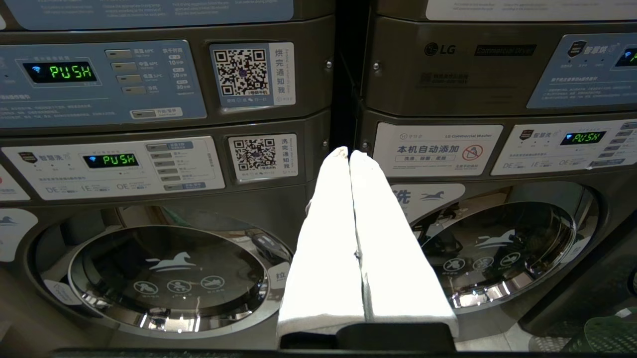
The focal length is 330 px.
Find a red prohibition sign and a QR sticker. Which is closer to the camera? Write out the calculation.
Red prohibition sign: at (474, 150), depth ~ 53.3 cm
QR sticker: at (242, 63), depth ~ 40.5 cm
Depths: 40.5 < 53.3
Answer: QR sticker
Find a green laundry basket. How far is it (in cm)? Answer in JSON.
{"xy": [609, 334], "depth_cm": 102.6}
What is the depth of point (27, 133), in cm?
43.6
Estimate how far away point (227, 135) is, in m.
0.475
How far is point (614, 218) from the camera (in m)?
0.748
